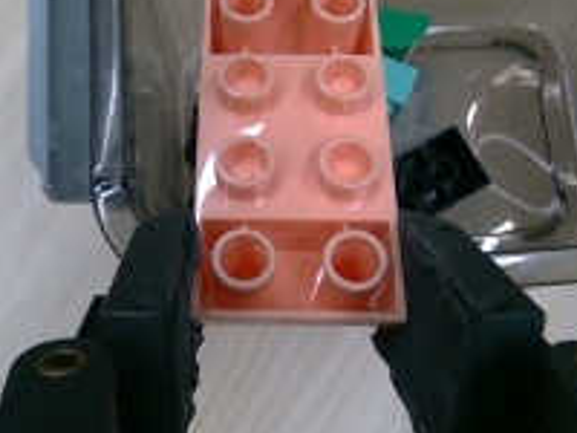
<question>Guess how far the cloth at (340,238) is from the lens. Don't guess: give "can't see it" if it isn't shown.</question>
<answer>can't see it</answer>
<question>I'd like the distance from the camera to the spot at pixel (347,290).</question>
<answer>9.3 centimeters</answer>
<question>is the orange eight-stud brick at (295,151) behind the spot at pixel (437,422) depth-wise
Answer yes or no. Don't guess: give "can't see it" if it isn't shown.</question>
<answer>Yes</answer>
